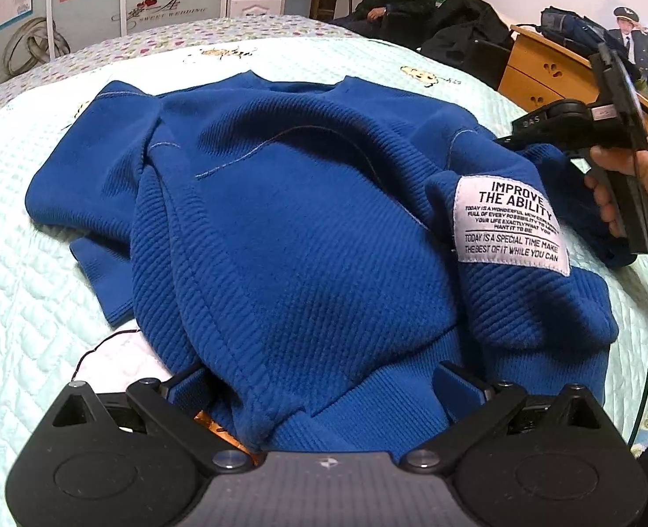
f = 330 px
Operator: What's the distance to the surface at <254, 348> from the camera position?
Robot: 12.7cm
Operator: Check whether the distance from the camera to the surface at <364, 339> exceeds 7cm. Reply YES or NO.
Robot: YES
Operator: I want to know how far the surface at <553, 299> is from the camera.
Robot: 12.3cm
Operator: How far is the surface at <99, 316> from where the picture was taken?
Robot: 16.7cm
